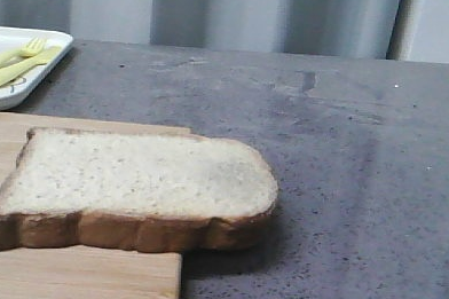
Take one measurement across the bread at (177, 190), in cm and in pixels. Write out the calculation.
Physical size ≈ 13.4 cm
Opposite edges: (0, 189), (276, 191)
Apparent size = √((276 - 0)² + (191 - 189)²) = 276 px
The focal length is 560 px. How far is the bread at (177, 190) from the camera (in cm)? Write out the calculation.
Distance from the camera = focal length · physical size / apparent size = 560 · 13.4 / 276 = 27.2 cm
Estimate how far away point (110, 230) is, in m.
0.254
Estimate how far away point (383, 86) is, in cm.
59.9
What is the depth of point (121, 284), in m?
0.235
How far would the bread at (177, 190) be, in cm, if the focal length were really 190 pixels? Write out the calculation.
Distance from the camera = focal length · physical size / apparent size = 190 · 13.4 / 276 = 9.2 cm
